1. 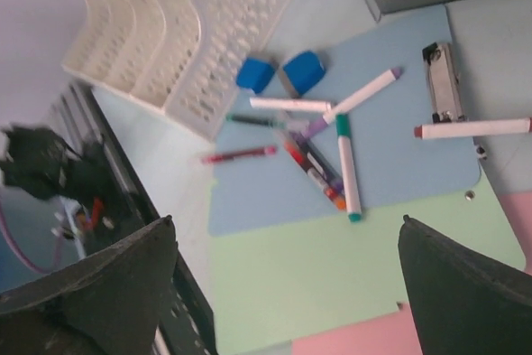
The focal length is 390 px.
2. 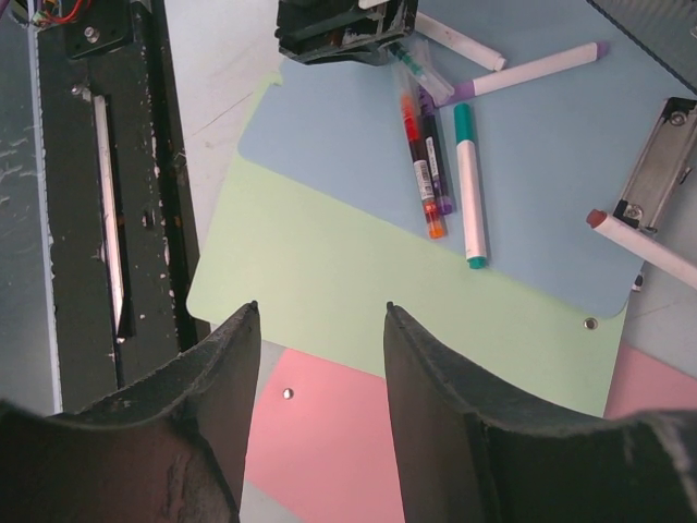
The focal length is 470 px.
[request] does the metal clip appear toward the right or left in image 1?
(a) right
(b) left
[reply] a
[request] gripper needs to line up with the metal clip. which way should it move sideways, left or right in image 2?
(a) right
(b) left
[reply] a
